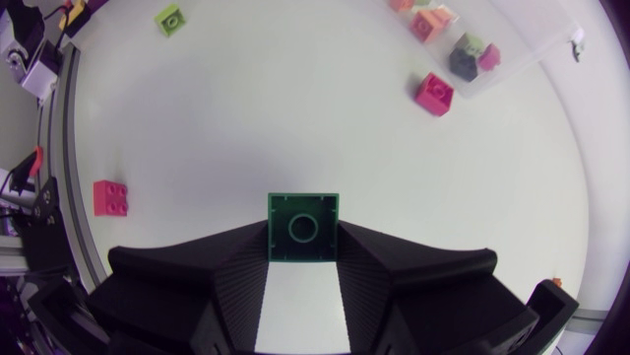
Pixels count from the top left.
How long would a straight line from the green brick at [303, 227] to the spot at [375, 66] be? Use a full sentence.

The Euclidean distance from the green brick at [303, 227] to the spot at [375, 66] measures 182mm.

How much distance separates the camera from the spot at [180, 190]? Use a full sentence.

Judging by eye, the spot at [180, 190] is 168mm from the camera.

